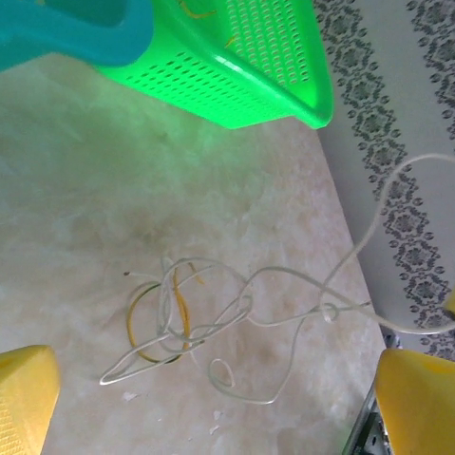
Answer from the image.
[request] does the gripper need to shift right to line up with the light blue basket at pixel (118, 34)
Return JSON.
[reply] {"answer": false}
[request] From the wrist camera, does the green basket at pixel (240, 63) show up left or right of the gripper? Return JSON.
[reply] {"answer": "right"}
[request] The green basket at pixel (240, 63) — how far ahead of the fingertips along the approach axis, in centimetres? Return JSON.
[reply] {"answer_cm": 17.4}
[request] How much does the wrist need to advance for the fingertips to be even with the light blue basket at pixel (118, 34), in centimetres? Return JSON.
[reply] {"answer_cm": 8.1}
